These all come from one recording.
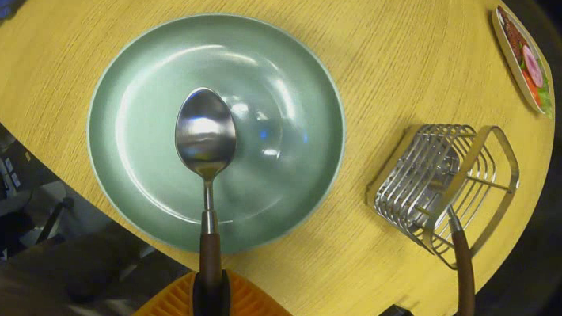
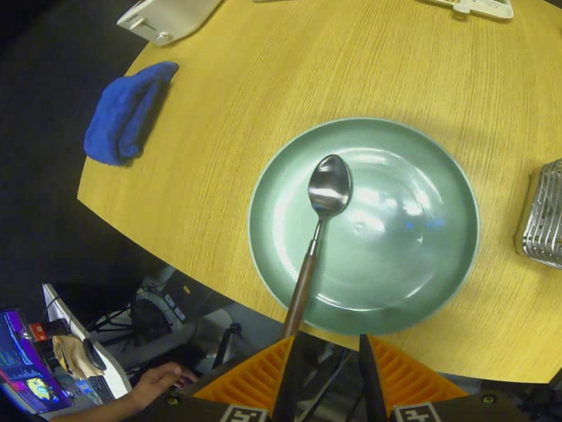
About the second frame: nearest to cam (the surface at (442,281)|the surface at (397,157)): surface at (442,281)
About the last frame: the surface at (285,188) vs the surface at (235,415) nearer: surface at (235,415)
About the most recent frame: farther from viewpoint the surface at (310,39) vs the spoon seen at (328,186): surface at (310,39)
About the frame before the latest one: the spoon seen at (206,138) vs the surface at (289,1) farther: surface at (289,1)
